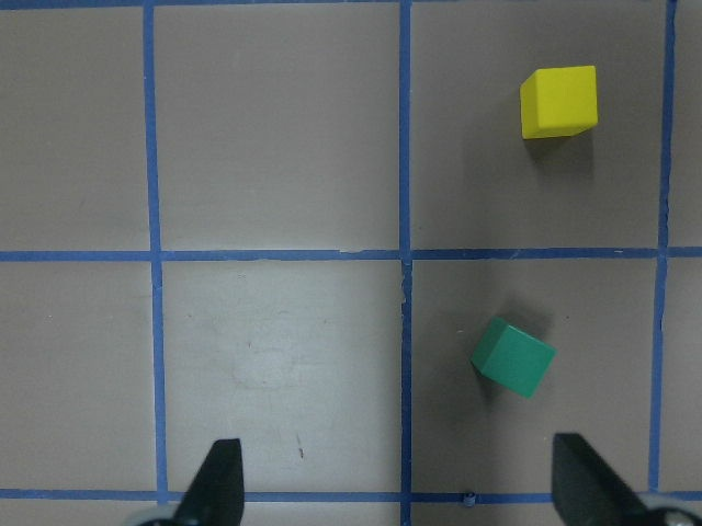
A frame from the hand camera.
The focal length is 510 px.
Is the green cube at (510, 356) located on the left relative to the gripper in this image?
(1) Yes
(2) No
2

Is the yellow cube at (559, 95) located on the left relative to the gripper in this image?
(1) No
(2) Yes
1

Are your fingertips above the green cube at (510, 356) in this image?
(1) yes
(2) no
2

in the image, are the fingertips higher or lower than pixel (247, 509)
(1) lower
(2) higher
2

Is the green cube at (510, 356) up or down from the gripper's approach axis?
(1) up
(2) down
2

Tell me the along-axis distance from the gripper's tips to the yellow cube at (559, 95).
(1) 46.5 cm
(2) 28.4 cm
2

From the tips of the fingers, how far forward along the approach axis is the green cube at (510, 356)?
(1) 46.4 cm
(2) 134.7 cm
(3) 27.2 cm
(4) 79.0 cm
3

